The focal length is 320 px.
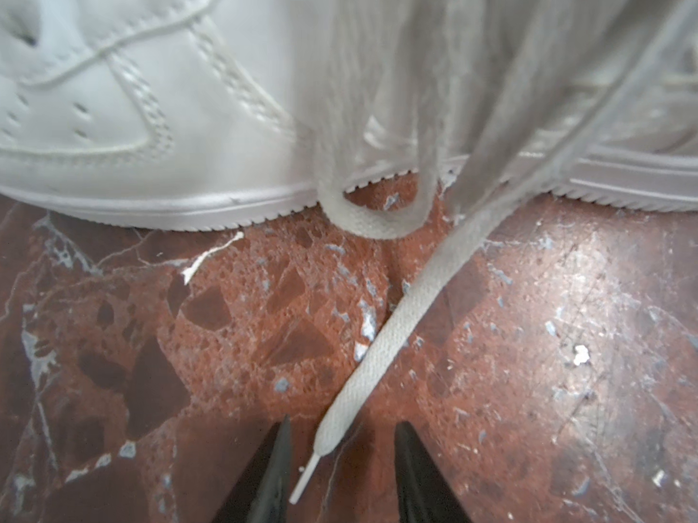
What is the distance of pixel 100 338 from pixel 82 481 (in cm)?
4.7

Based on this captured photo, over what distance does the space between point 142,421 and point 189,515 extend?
1.36 inches

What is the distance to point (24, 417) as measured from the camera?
0.117m

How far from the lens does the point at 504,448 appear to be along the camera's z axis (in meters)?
0.111

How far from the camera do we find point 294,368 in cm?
11.5

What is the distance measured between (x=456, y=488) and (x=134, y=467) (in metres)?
0.112

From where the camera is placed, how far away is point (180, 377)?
11.6 centimetres

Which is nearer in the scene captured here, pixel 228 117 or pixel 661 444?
pixel 228 117

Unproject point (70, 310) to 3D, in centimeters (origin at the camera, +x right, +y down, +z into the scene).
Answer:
(-10.4, 1.7, 11.9)

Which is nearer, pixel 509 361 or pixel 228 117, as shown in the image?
pixel 228 117

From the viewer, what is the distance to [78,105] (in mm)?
61

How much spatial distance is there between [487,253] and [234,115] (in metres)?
0.091

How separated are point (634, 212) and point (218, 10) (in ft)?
0.450

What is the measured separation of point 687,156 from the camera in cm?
7.5

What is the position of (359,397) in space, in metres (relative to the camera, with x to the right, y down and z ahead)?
(0.003, 0.043, 0.111)

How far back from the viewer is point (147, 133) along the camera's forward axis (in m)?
0.066

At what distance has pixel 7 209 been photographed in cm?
12.2

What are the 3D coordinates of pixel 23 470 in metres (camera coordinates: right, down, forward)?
(-0.118, 0.071, 0.116)

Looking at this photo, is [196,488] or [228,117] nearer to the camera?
[228,117]

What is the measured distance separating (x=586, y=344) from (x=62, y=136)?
15.7 cm

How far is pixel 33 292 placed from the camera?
12.0cm
